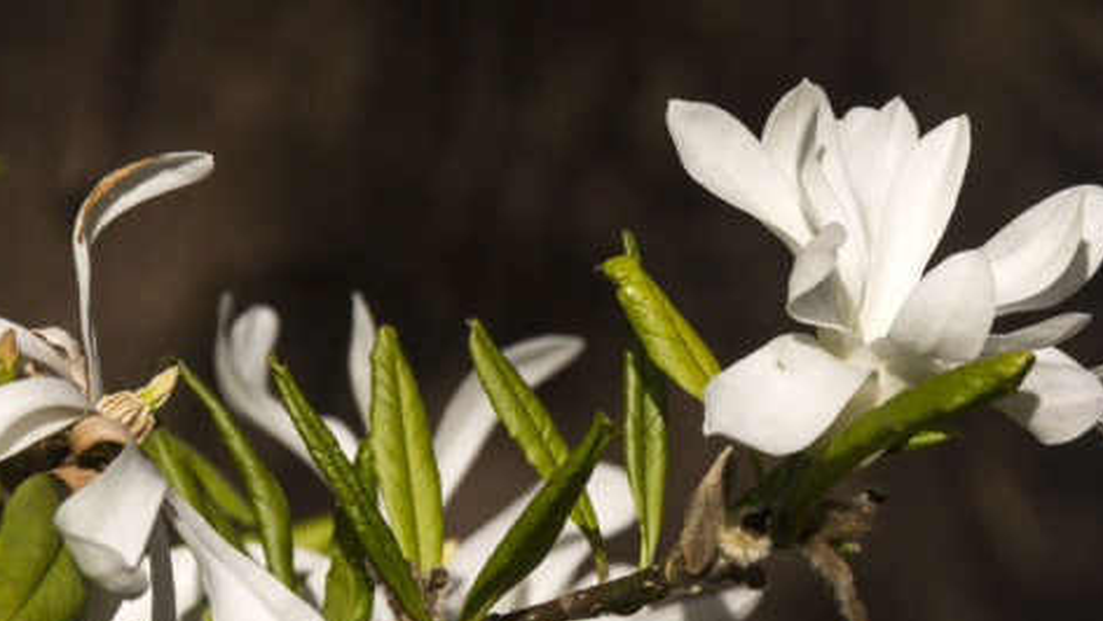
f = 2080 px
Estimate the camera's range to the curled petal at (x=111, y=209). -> About 323 millimeters.
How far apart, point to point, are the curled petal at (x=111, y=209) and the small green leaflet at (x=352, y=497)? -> About 59 millimeters.
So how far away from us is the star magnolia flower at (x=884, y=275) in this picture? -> About 320 millimeters.
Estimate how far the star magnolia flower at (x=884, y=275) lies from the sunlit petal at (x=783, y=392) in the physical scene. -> About 39 millimeters.
